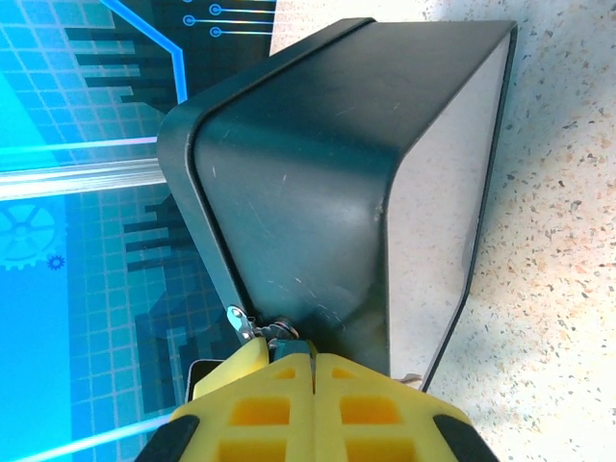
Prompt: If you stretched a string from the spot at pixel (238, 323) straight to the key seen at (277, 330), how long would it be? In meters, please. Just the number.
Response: 0.022

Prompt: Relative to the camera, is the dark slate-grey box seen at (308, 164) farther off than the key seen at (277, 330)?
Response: no

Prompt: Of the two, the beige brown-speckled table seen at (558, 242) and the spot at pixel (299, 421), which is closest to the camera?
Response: spot at pixel (299, 421)

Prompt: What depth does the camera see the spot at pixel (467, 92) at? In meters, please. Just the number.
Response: 0.118

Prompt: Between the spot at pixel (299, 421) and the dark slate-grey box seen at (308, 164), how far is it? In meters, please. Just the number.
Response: 0.054

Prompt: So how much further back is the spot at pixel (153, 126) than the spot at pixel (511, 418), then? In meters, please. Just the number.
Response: 0.510

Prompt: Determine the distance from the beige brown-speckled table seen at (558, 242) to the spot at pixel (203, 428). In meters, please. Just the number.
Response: 0.186

